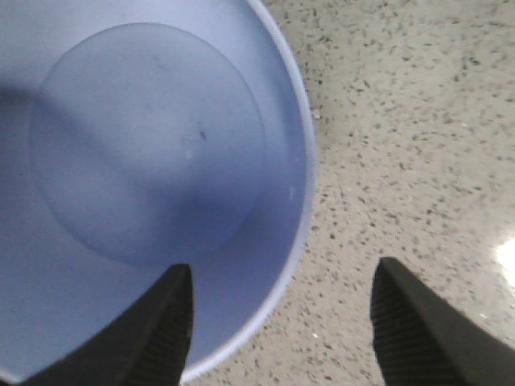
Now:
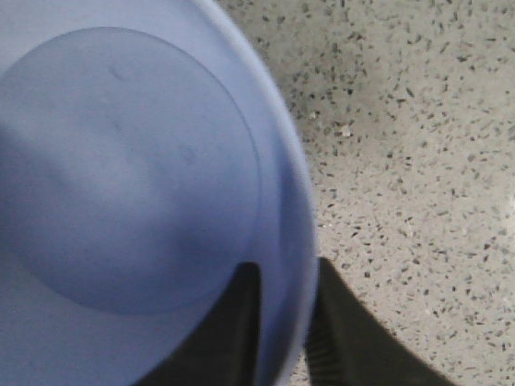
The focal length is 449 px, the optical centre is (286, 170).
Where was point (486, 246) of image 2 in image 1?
[429, 211]
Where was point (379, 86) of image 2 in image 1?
[342, 78]
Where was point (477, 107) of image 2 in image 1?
[418, 97]
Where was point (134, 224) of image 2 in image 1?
[136, 186]
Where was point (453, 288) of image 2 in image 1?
[403, 248]
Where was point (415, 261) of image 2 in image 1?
[372, 224]
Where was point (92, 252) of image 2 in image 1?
[98, 209]
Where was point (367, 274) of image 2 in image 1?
[332, 236]
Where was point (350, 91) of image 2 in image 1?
[320, 82]
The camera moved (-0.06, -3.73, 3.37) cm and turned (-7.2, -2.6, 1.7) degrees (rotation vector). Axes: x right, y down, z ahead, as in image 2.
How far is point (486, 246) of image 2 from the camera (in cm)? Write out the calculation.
In image 1: (429, 211)
Lens distortion: small
Corrected for the turn = (429, 211) rotated by (7.2, 2.6, -1.7) degrees = (452, 150)
Disparity in y = 150 - 246 = -96 px
Pixels from centre = 150 - 170 = -20 px
Depth = (focal length × move down - pixels from centre × move ahead) / disparity = (449 × (-3.73) - (-20) × 3.37) / (-96) = (-1674.77 - (-67.4)) / (-96) = -1607.37 / (-96) = 16.7 cm
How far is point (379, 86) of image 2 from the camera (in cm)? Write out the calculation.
In image 1: (342, 78)
Lens distortion: small
Corrected for the turn = (342, 78) rotated by (7.2, 2.6, -1.7) degrees = (361, 14)
Disparity in y = 14 - 86 = -72 px
Pixels from centre = 14 - 170 = -156 px
Depth = (focal length × move down - pixels from centre × move ahead) / disparity = (449 × (-3.73) - (-156) × 3.37) / (-72) = (-1674.77 - (-525.72)) / (-72) = -1149.05 / (-72) = 16.0 cm
